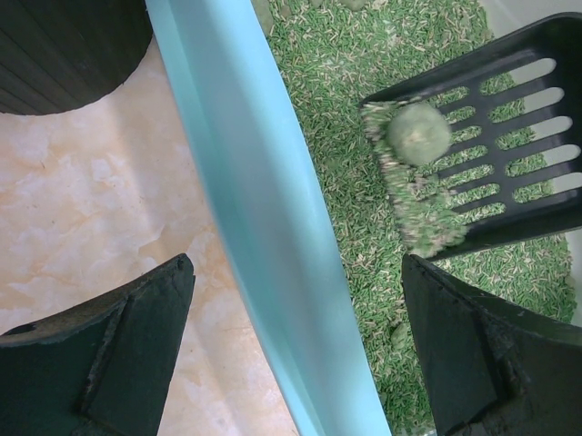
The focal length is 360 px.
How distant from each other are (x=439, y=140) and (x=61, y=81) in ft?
0.78

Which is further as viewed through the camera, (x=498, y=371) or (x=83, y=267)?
(x=83, y=267)

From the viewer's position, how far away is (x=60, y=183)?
0.27 meters

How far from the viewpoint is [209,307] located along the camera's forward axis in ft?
0.92

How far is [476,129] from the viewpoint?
7.60 inches

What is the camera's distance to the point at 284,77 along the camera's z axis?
0.30 m

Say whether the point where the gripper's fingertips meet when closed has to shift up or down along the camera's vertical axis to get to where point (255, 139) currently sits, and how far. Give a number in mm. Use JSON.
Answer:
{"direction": "up", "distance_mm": 53}

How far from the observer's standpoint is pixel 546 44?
169mm

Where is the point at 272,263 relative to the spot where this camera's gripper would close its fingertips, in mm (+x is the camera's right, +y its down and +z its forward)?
(-13, 4, 31)

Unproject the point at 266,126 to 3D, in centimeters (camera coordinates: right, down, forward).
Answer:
(-1.1, -3.7, 14.2)

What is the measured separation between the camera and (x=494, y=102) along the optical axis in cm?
18.4

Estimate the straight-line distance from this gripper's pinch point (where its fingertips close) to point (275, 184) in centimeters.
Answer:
3.5

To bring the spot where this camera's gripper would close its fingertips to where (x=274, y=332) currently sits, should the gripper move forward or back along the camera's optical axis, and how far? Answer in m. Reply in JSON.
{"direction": "forward", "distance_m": 0.049}

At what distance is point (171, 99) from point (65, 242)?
0.14 m

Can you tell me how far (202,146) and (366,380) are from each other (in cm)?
15.0

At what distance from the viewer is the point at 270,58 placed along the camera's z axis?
0.14m

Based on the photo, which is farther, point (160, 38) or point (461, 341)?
point (160, 38)

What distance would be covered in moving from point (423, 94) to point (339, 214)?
4.71 inches

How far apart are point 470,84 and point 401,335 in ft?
0.66

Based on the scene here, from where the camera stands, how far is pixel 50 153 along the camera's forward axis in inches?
10.56

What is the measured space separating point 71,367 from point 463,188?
192mm

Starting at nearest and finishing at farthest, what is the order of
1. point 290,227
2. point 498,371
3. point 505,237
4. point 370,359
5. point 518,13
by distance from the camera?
point 498,371 < point 290,227 < point 505,237 < point 370,359 < point 518,13

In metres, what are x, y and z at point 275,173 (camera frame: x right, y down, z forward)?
(-0.008, -0.019, 0.147)

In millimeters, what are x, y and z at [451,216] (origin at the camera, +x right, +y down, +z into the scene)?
(87, -1, 197)

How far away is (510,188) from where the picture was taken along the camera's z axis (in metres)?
0.19

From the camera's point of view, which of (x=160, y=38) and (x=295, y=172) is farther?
(x=160, y=38)

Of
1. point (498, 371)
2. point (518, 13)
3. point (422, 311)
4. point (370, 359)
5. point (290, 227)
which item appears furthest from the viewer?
point (518, 13)
